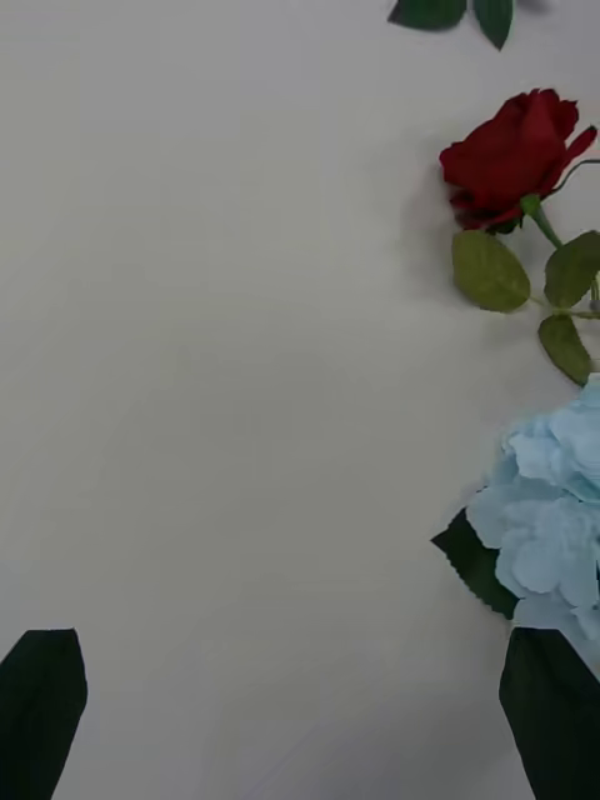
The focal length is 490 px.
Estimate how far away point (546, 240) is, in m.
0.354
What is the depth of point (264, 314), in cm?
29.3
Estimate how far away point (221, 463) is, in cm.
26.5
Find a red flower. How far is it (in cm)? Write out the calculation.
Position in the image: (515, 158)
Endpoints: (487, 120), (546, 195)
Apparent size = sqrt((546 - 487)^2 + (195 - 120)^2) = 95 px
Real size: about 6.1 cm
Depth = focal length * real size / apparent size = 490 * 6.1 / 95 = 31.5 cm
